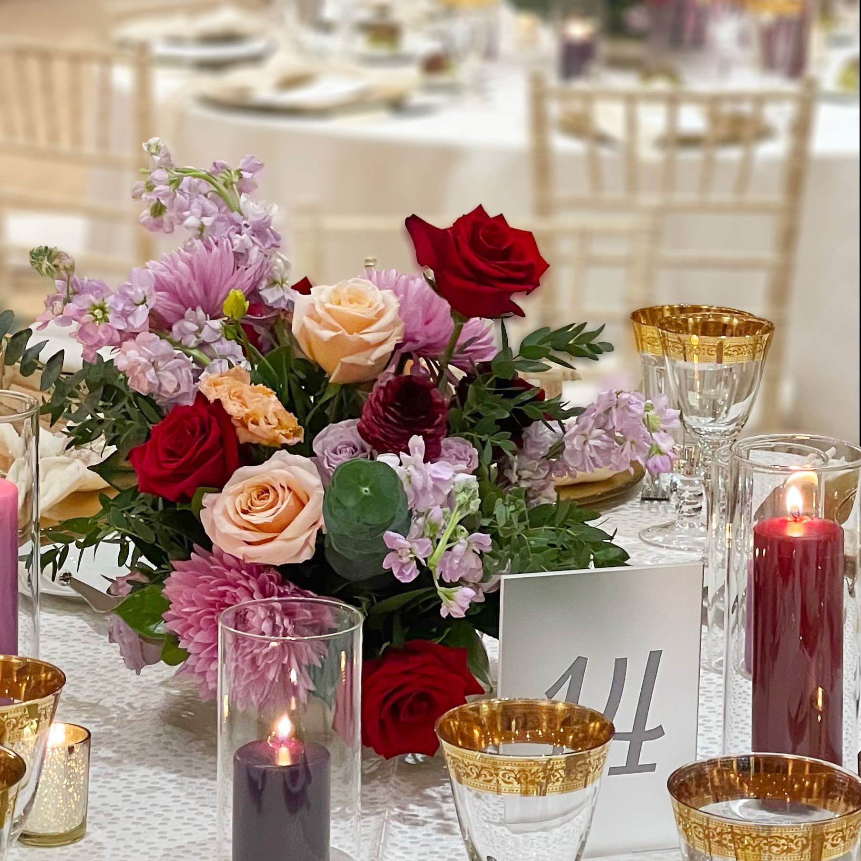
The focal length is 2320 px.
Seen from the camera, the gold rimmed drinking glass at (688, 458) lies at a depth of 1.71 m.
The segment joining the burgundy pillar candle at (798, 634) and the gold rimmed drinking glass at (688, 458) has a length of 0.35 m.
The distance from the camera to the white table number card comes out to 1.39 m.
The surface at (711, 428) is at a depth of 1.62 m.
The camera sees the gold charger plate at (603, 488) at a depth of 1.76 m.
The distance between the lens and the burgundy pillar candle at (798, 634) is 1.38 m.
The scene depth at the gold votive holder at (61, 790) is 1.37 m.
